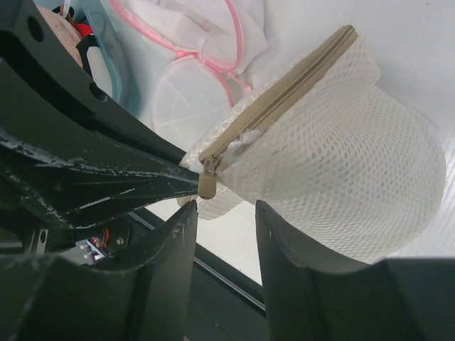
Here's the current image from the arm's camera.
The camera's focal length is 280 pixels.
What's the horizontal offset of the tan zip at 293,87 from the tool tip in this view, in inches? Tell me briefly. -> Probably 1.2 inches to the right.
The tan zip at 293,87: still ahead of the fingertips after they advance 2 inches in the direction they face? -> No.
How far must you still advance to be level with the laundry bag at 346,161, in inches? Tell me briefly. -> 1.1 inches along the approach axis.
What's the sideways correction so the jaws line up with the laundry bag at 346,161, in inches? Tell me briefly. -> 2.8 inches to the right, approximately.
